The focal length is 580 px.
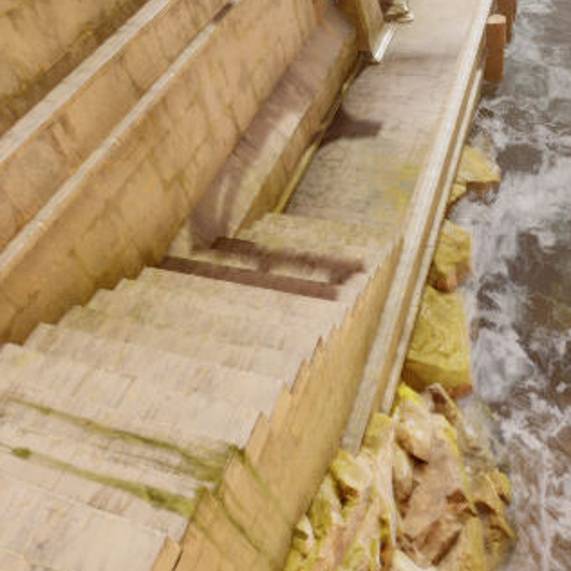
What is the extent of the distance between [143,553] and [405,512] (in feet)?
14.7

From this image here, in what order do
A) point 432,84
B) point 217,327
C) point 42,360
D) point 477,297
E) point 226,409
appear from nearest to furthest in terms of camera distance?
point 226,409, point 42,360, point 217,327, point 477,297, point 432,84

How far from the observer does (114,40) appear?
618cm

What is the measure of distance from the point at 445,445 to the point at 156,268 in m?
4.38

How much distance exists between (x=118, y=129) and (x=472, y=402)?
19.8ft

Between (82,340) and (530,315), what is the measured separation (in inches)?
284

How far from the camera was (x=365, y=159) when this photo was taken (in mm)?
9847

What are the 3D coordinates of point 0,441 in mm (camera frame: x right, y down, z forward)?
(-2026, 1083, 4616)

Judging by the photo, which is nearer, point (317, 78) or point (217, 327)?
point (217, 327)

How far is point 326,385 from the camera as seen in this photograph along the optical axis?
6.10 meters

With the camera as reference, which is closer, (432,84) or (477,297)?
(477,297)

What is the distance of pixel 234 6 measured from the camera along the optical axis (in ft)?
25.3

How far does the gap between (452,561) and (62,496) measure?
485 centimetres

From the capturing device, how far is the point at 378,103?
35.3 feet

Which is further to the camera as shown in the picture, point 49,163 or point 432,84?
point 432,84

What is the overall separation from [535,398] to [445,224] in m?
3.21

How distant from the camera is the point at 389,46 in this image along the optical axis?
11.9 meters

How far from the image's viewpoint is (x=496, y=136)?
12576 millimetres

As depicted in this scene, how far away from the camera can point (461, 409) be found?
8.37 meters

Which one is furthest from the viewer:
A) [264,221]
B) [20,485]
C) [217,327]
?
[264,221]

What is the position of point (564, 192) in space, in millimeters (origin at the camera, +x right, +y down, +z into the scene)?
(5898, -1970, 11502)

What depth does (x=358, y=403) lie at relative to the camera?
7168mm

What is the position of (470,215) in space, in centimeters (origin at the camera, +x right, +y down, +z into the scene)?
(369, -140, 1104)
